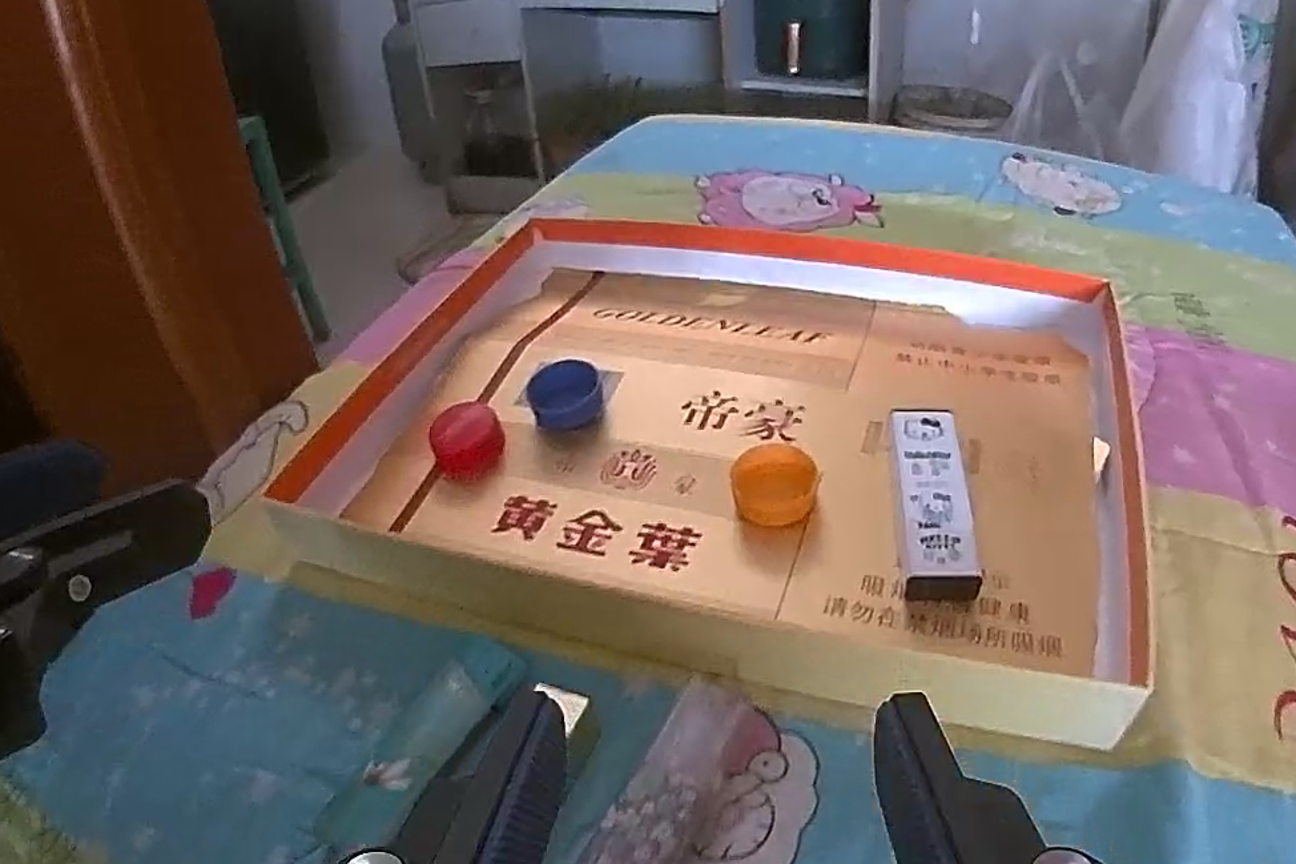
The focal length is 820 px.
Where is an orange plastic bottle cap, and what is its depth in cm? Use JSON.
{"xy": [775, 479], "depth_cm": 28.6}
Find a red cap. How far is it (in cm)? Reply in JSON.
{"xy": [463, 432], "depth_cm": 31.1}
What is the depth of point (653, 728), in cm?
23.1
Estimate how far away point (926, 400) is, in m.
0.33
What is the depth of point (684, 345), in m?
0.36
